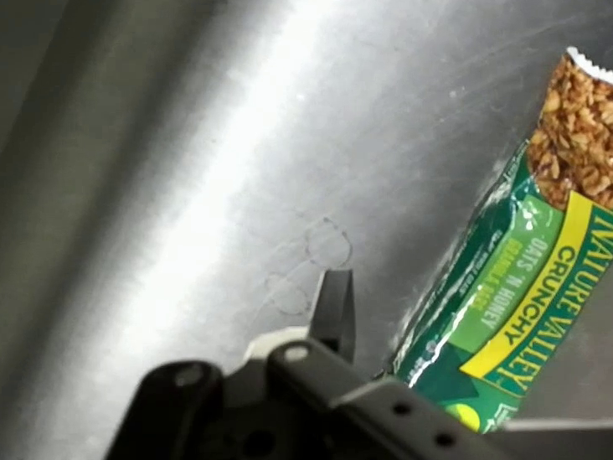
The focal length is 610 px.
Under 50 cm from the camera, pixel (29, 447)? Yep.
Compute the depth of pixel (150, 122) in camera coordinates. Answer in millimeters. 204 mm, roughly.
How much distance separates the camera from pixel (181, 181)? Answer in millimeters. Roughly 210 mm from the viewpoint.
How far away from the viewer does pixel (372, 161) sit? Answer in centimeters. Approximately 20 cm.
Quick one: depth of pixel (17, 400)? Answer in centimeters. The camera is 23 cm from pixel (17, 400).
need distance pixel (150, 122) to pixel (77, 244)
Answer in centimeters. Approximately 5 cm.
